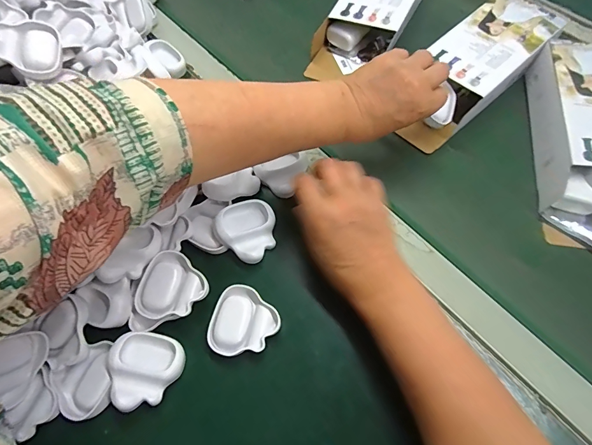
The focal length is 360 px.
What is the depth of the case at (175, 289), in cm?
34.6
